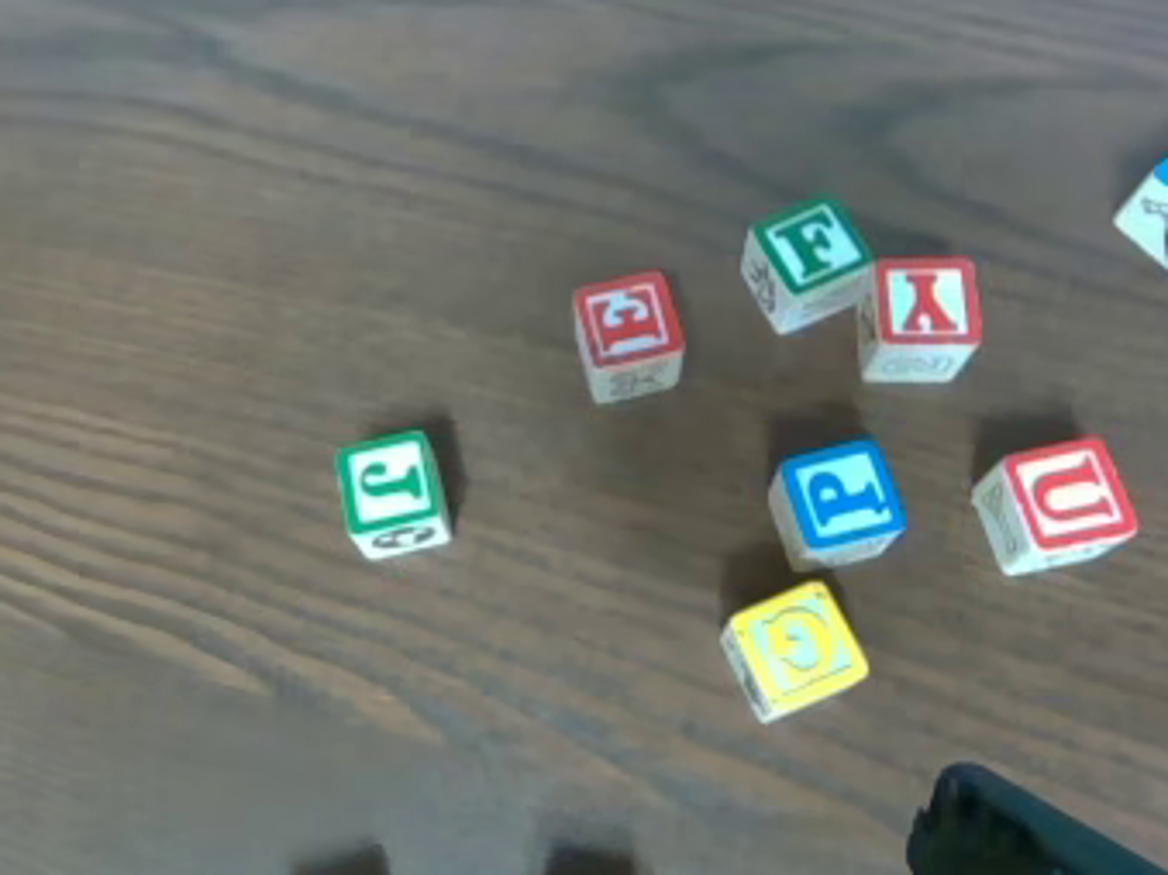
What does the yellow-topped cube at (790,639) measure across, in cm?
Something like 3.5 cm.
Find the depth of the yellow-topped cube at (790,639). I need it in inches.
It's about 12.7 in away.
